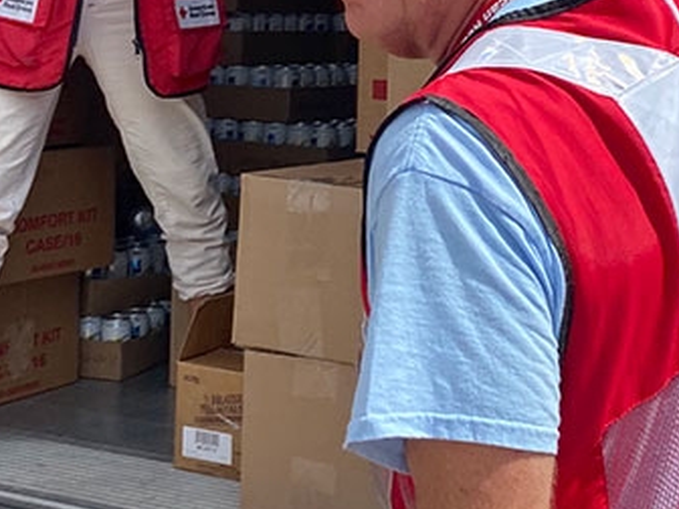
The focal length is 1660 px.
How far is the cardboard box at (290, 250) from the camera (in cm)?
280.5
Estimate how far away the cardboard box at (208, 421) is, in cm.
315.0
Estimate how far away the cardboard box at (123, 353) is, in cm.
394.3
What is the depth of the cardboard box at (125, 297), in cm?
399.8
